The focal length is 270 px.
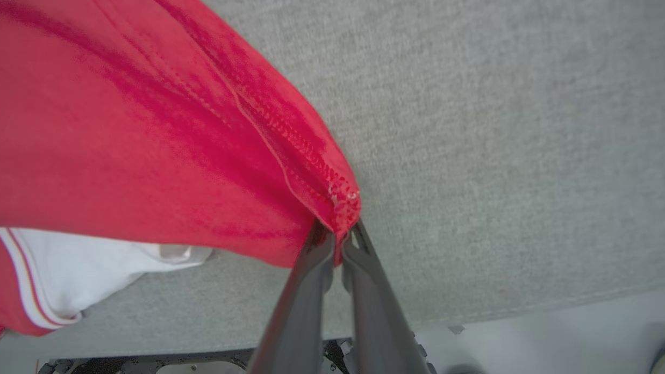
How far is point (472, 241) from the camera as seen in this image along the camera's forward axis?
0.126m

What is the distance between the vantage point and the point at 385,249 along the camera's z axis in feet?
0.426

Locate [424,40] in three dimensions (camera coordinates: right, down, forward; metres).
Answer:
(0.037, -0.059, 0.105)

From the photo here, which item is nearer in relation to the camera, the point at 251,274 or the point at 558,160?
the point at 558,160

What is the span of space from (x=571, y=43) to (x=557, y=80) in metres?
0.015

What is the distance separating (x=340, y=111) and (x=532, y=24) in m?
0.083

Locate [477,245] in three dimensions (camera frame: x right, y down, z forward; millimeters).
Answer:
(69, 28, 126)

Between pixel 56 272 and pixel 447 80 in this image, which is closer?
pixel 447 80

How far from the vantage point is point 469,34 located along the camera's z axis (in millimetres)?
104

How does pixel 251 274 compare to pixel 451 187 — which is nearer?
pixel 451 187

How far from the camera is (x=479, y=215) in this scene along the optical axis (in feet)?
0.408

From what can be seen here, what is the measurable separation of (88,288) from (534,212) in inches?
9.92

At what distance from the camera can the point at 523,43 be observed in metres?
0.104

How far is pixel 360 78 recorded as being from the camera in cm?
11.0

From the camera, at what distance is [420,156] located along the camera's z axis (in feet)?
0.393

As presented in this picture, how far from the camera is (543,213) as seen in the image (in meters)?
0.122

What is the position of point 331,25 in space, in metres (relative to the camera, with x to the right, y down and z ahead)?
(0.000, -0.066, 0.107)

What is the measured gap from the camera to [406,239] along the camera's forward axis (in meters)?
0.129

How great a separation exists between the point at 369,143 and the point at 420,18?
2.08 inches

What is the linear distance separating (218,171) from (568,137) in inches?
6.02
